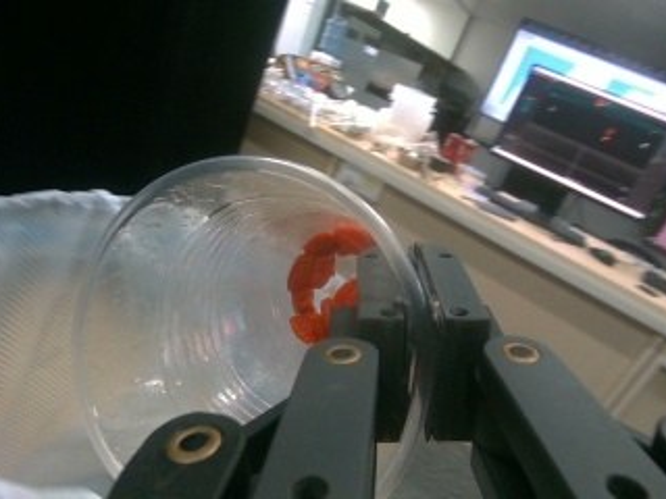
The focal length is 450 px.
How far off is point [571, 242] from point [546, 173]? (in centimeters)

28.6 cm

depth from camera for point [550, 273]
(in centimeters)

129.3 cm

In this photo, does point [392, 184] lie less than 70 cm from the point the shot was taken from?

No

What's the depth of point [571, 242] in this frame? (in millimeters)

1416 mm

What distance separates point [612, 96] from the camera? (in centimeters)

140.5 cm

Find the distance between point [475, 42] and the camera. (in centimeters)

364.3 cm

